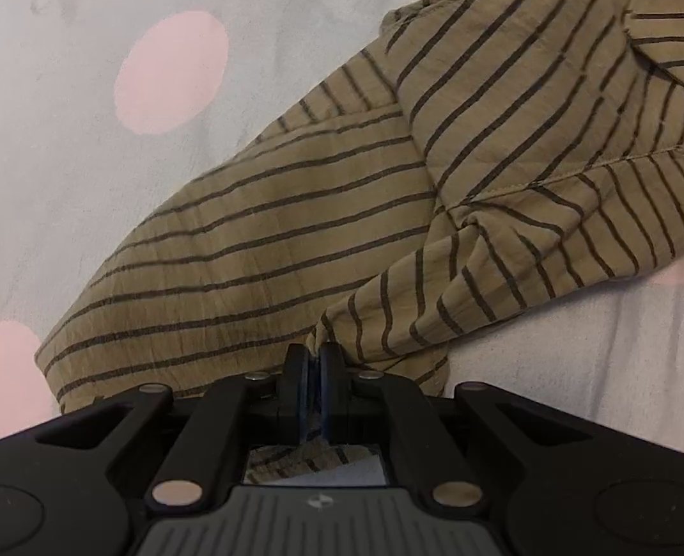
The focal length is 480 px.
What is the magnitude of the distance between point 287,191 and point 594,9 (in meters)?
0.142

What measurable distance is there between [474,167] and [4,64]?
294 mm

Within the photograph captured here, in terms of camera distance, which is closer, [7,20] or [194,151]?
[194,151]

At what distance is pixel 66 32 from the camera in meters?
0.224

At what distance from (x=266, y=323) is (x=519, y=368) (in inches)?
3.69

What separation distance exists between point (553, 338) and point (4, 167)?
286mm

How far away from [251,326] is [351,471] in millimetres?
64

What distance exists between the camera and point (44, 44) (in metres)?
0.225

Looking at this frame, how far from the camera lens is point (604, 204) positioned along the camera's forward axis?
0.152 meters

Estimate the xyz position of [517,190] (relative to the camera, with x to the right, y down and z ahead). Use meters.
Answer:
(0.058, -0.028, 0.148)

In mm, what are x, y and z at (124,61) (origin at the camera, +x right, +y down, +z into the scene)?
(-116, -112, 212)

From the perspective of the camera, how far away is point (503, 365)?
167 mm

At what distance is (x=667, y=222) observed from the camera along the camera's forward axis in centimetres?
15.3

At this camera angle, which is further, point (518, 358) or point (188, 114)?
point (188, 114)

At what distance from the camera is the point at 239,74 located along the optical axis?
0.201 m

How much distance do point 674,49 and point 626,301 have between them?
113mm

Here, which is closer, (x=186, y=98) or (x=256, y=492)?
(x=256, y=492)

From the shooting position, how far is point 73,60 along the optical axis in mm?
218

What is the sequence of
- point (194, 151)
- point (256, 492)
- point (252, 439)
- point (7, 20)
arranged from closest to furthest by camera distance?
point (256, 492) → point (252, 439) → point (194, 151) → point (7, 20)

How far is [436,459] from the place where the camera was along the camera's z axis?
0.068 metres

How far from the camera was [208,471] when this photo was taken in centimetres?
6.4

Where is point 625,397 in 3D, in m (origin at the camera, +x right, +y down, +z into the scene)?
(0.113, 0.050, 0.160)

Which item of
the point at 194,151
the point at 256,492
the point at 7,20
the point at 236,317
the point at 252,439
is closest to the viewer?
the point at 256,492
